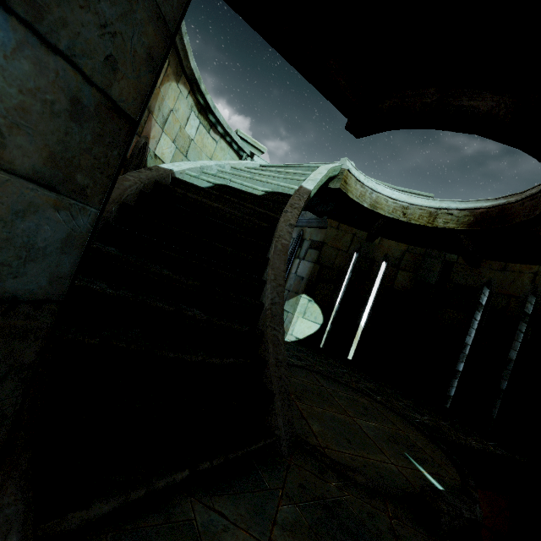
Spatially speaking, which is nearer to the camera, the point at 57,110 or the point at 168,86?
the point at 57,110

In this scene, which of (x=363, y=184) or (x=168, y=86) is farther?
(x=363, y=184)

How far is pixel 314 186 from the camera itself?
5070mm

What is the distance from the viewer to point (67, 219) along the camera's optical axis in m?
0.91

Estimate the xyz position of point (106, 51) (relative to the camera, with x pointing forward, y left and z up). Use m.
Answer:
(0.84, 0.51, 0.68)

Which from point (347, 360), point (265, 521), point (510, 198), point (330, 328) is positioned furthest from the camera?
point (330, 328)

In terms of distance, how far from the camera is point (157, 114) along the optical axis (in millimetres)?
4371

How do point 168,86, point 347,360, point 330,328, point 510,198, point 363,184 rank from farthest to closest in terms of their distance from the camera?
point 330,328 → point 347,360 → point 363,184 → point 510,198 → point 168,86

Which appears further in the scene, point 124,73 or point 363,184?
point 363,184

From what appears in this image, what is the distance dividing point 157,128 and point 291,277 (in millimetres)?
6232

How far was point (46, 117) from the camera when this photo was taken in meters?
0.76

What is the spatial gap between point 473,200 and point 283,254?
4280 millimetres

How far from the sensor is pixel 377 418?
463 cm

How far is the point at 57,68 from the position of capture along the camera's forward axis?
0.74m

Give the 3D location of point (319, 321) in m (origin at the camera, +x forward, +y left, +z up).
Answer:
(8.75, -1.57, -1.65)

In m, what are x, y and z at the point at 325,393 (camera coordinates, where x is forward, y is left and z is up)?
(4.90, -0.99, -2.23)

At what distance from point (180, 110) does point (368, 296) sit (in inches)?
279

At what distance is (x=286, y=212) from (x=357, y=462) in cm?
352

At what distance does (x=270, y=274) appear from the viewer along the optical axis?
144 inches

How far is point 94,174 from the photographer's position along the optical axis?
941 millimetres

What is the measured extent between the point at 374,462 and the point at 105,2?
4.20 metres

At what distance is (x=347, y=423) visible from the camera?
3957 millimetres

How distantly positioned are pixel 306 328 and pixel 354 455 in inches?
220
